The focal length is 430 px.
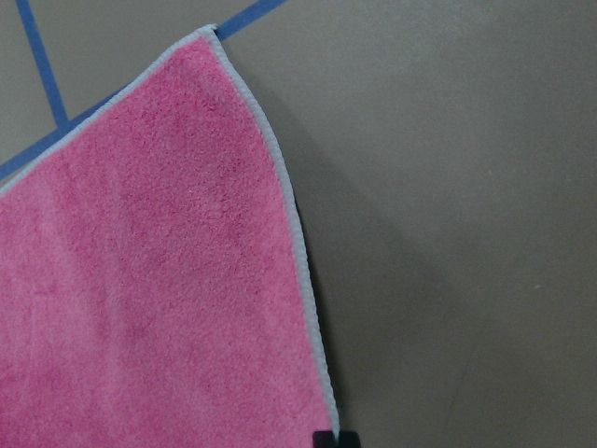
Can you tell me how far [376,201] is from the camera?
224mm

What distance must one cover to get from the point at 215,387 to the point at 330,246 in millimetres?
94

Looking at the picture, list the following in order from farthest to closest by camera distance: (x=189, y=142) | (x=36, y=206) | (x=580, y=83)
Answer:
1. (x=36, y=206)
2. (x=189, y=142)
3. (x=580, y=83)

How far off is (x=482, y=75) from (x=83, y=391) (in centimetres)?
28.1

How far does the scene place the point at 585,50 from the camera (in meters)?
0.20

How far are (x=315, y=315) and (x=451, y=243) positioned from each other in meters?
0.07

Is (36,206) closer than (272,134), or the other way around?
(272,134)

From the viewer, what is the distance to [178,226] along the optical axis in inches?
9.49

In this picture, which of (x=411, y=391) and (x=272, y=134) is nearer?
(x=411, y=391)

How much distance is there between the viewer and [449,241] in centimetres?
21.2

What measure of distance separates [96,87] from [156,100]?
0.05 metres

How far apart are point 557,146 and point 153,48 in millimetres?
237

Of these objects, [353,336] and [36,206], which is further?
[36,206]

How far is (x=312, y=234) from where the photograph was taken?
0.759ft

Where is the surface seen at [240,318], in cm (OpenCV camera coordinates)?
(-3.0, 4.9, 22.0)

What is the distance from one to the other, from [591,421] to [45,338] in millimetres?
299

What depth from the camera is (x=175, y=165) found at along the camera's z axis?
25.2cm

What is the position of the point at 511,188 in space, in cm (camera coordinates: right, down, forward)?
(10.2, -1.6, 20.6)

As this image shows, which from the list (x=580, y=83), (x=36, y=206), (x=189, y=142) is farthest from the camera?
(x=36, y=206)

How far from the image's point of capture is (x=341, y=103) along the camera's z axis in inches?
9.20

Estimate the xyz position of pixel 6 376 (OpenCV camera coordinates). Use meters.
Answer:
(-0.187, 0.099, 0.275)

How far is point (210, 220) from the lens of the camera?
237 millimetres

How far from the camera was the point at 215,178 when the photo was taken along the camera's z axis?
24.3 cm
